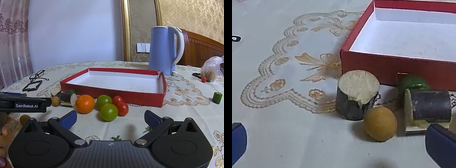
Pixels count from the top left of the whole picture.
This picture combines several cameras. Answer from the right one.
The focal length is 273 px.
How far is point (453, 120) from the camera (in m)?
0.215
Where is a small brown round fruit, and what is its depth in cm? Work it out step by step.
Position in the image: (380, 123)
Endpoints: (364, 129), (395, 118)
Size in the image = sqrt((395 - 364)^2 + (129 - 118)^2) = 33 px
True size: about 2.5 cm
Depth = focal length * true size / size in the image = 273 * 2.5 / 33 = 20.7 cm
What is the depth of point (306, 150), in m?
0.199
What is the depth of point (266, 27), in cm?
45.0
